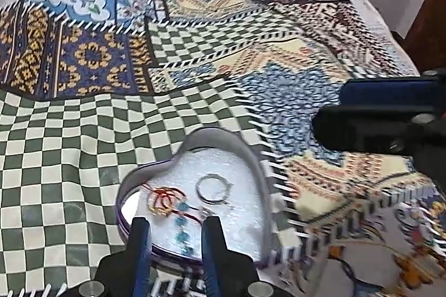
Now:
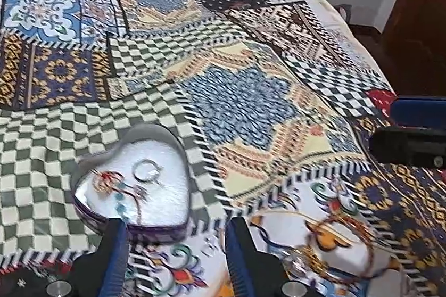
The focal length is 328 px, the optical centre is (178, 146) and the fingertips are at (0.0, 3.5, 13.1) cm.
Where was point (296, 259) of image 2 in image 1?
out of view
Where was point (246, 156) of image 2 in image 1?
[318, 172]
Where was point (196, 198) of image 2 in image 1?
[268, 223]
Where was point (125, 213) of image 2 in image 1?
[188, 242]
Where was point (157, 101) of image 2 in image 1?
[213, 100]
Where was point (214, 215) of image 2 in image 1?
[288, 244]
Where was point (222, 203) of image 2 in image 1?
[296, 229]
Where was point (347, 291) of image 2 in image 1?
out of view
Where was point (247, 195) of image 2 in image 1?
[323, 219]
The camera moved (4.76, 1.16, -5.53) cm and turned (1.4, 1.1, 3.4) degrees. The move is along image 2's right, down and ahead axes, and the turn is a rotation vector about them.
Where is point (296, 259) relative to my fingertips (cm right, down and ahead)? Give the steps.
Same point in image 1: out of view, so can't triangulate
Depth by eye ≈ 21.0 cm
Right of the camera ≈ 8.3 cm
Down from the camera ≈ 8.0 cm
Offset = (right, down, depth) − fingertips = (8.3, 8.0, 21.0) − (0.0, 3.5, 13.1) = (8.3, 4.5, 7.9) cm
Would closing now pinch that exact spot? no
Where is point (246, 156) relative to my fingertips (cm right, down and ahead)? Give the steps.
Same point in image 1: (318, 172)
Lens distortion: too large to triangulate
Depth by eye ≈ 31.1 cm
Right of the camera = (x − centre x) × depth ÷ focal length = (246 − 178) × 31.1 ÷ 328 = 6.4 cm
Down from the camera = (y − centre y) × depth ÷ focal length = (156 − 146) × 31.1 ÷ 328 = 0.9 cm
Offset = (right, down, depth) − fingertips = (6.4, 0.9, 31.1) − (0.0, 3.5, 13.1) = (6.4, -2.6, 18.0) cm
Would closing now pinch that exact spot? no
